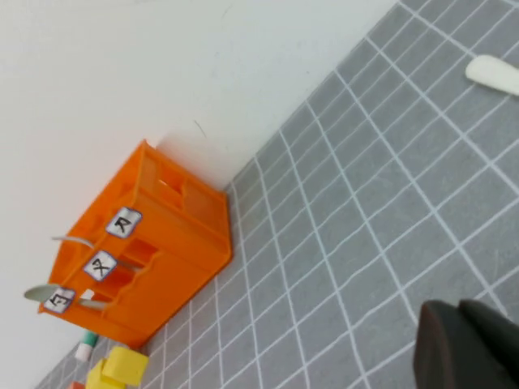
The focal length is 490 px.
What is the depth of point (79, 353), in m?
0.730
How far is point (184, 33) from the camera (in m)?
0.529
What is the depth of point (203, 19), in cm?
52.3
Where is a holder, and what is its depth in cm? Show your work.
Pixel: (146, 252)
Endpoints: (79, 325), (203, 181)
Apparent span = sqrt((203 - 79)^2 + (325 - 181)^2) = 190 px
Real span ≈ 21.7 cm
Depth = focal length * real span / apparent span = 490 * 21.7 / 190 = 56.0 cm
